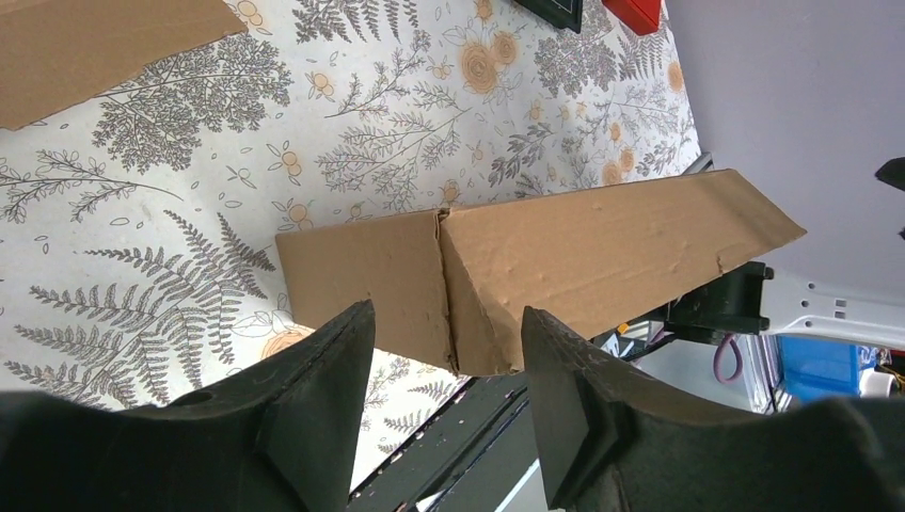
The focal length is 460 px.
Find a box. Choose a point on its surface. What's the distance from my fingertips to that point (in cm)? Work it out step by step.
Where the fingertips would meet: pixel (447, 318), depth ~ 14.9 cm
Box: pixel (594, 253), depth ~ 19.1 cm
Forward = object depth - fingertip depth = 19.1 - 14.9 = 4.2 cm
Right of the fingertips ~ 6.1 cm
Down from the fingertips ~ -2.2 cm
Total distance = sqrt(forward**2 + right**2 + down**2) = sqrt(4.2**2 + 6.1**2 + (-2.2)**2) = 7.7 cm
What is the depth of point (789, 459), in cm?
3.7
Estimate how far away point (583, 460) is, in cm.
8.2
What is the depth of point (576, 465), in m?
0.086
